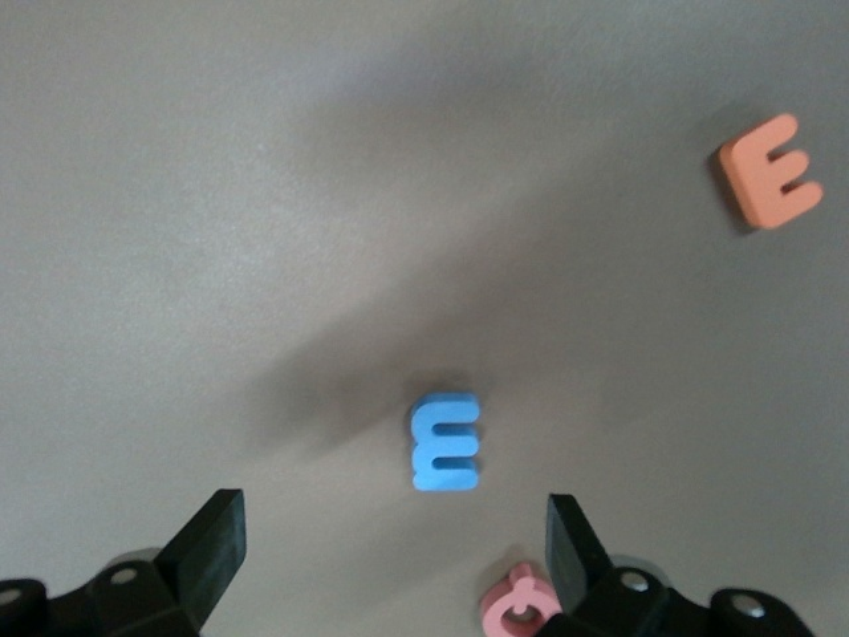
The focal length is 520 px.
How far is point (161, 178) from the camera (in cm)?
16.7
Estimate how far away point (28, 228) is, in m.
0.171
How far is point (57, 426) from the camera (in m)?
0.192
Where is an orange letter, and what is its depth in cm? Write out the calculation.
Position in the image: (762, 175)
Endpoints: (752, 128), (793, 218)
Size in the image = sqrt((793 - 752)**2 + (218 - 128)**2) = 99 px
Real size ~ 3.2 cm
Distance from the camera = focal length * real size / size in the image = 520 * 3.2 / 99 = 16.8 cm
